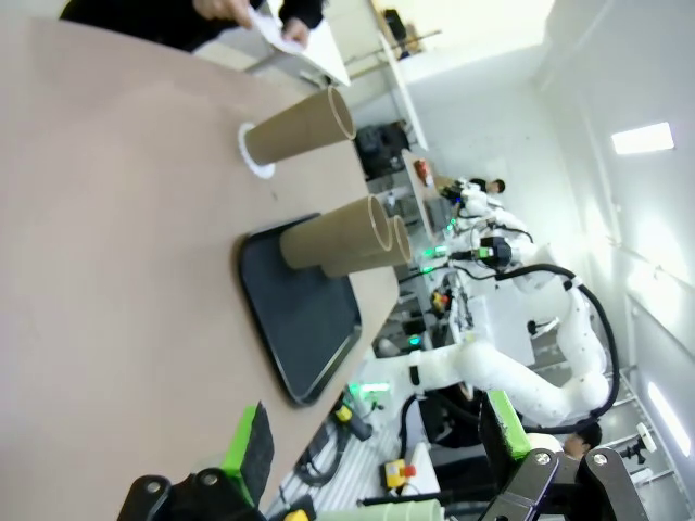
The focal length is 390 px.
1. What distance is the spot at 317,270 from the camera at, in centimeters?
71.2
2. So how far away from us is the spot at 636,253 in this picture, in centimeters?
314.3
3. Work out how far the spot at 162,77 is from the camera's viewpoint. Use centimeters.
43.4
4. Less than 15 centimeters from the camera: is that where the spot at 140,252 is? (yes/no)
no
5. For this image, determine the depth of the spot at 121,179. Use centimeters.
35.0
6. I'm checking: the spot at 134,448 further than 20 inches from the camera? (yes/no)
no
